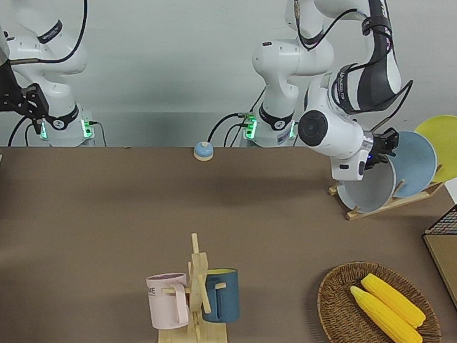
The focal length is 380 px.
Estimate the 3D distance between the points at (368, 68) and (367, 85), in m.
0.04
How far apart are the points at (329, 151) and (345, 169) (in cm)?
9.6
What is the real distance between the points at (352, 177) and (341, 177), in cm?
2.5
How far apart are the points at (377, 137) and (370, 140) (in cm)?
6.1
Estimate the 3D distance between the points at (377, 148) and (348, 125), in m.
0.15
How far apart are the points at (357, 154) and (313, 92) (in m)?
0.17
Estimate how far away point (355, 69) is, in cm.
74.5
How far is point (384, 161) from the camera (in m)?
0.98
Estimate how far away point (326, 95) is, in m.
0.78
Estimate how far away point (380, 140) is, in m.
0.88
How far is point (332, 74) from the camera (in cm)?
78.8
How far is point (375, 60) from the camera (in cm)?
71.6
